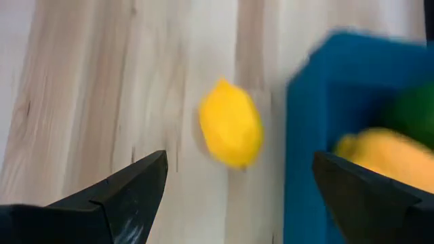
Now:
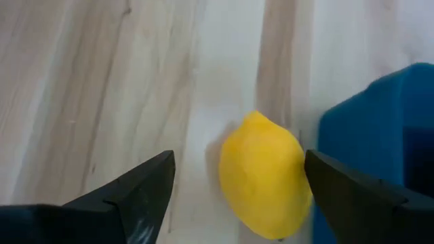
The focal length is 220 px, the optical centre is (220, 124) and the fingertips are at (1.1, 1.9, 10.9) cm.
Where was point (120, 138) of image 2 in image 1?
[136, 109]
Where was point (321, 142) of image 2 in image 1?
[289, 103]
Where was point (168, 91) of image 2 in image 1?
[168, 69]
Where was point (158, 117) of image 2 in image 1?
[162, 89]
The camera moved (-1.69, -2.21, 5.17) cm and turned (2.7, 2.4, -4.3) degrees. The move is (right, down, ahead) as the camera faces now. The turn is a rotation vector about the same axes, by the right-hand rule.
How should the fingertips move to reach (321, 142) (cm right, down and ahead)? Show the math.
Same point in image 1: (289, 103)
Lens distortion: small
With the camera's turn undone = (289, 103) rotated by (-2.7, -2.4, 4.3) degrees = (280, 118)
Shift in x = 280 - 321 = -41 px
Pixels from centre = 280 - 220 = 60 px
Depth = (focal length · move right - pixels from centre · move ahead) / shift = (220 · (-1.69) - 60 · 5.17) / (-41) = (-371.8 - 310.2) / (-41) = -682 / (-41) = 16.6 cm
Right of the camera = (x - centre x) · depth / focal length = (321 - 220) · 16.6 / 220 = 7.6 cm
Down from the camera = (y - centre y) · depth / focal length = (142 - 124) · 16.6 / 220 = 1.4 cm
From the fingertips = (right, down, depth) - fingertips = (7.6, 1.4, 16.6) - (1.1, 1.9, 10.9) = (6.5, -0.5, 5.7) cm
Between the fingers? no
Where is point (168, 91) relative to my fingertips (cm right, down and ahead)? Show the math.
Same point in image 1: (168, 69)
Lens distortion: small
With the camera's turn undone = (168, 69) rotated by (-2.7, -2.4, 4.3) degrees = (163, 75)
Shift in y = 75 - 91 = -16 px
Pixels from centre = 75 - 124 = -49 px
Depth = (focal length · move down - pixels from centre · move ahead) / shift = (220 · (-2.21) - (-49) · 5.17) / (-16) = (-486.2 - (-253.33)) / (-16) = -232.87 / (-16) = 14.6 cm
Right of the camera = (x - centre x) · depth / focal length = (168 - 220) · 14.6 / 220 = -3.5 cm
Down from the camera = (y - centre y) · depth / focal length = (91 - 124) · 14.6 / 220 = -2.2 cm
From the fingertips = (right, down, depth) - fingertips = (-3.5, -2.2, 14.6) - (1.1, 1.9, 10.9) = (-4.6, -4.1, 3.7) cm
Between the fingers? no
